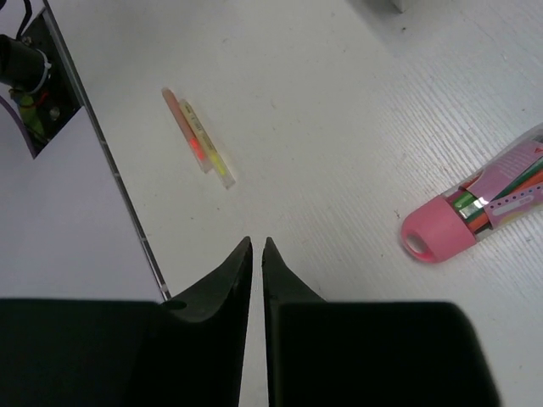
**How far away does the spot at (416,281) sit from the point where this was shot in centimeters?**
around 26.6 cm

**How far away does the tube at (475,212) sit from the point where this was shot in centimeters?**
around 21.9 cm

**How far away does the sticks at (198,140) sit from the point where this was shot in centimeters?**
around 36.1 cm

**How far away does the spot at (524,270) sit from the point where this was shot in centimeters?**
around 23.7 cm

**How far away does the spot at (38,259) sit from the point where this was shot in centimeters?**
around 46.9 cm

**How far away does the spot at (37,283) sit from the point where this was shot in centimeters?**
around 46.5 cm

**Could you estimate how far the spot at (155,123) is from the camera in centimeters?**
around 39.9 cm

**Quick one: how much further out is the spot at (30,253) than the spot at (483,176) in centimeters?**
around 25.7 cm

